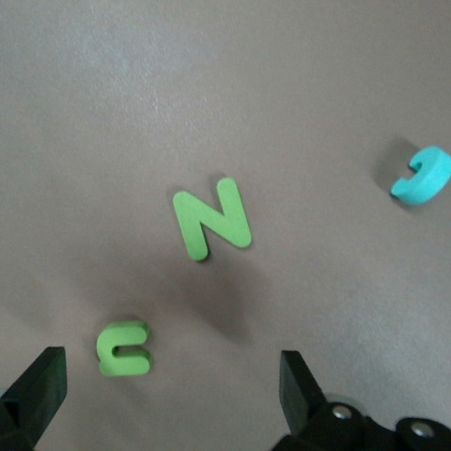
Operator: To line the hand up with the small teal C-shaped letter at x=432, y=164, how far left or right, and how far up or down?
[A] right by 4.2 inches, down by 3.5 inches [B] left by 4.2 inches, down by 3.5 inches [C] left by 4.2 inches, up by 3.5 inches [D] right by 4.2 inches, up by 3.5 inches
Robot: D
